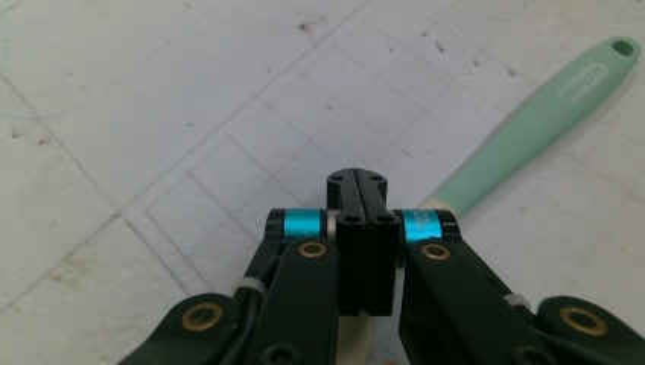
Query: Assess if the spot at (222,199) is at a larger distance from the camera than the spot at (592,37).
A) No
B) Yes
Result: A
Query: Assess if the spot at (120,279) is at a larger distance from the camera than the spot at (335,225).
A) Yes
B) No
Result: A
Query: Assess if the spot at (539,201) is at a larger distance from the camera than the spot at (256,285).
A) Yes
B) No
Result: A
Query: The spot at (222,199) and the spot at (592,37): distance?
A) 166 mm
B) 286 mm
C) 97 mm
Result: A
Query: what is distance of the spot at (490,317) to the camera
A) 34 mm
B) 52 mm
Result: B
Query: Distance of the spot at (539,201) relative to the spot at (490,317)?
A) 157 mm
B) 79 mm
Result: B
